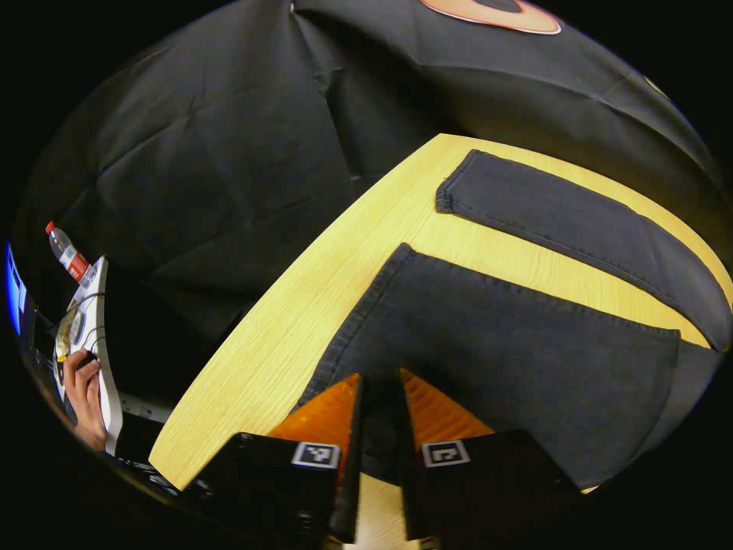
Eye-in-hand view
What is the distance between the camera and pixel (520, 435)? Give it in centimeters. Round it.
5cm.

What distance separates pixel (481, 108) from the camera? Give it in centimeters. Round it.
That's 32cm.

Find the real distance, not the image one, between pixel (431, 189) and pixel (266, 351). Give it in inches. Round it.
Just about 10in.

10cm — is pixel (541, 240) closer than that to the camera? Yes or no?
No

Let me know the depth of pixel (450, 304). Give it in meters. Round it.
Pixel (450, 304) sits about 0.16m away.

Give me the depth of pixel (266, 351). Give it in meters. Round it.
It's roughly 0.17m from the lens.

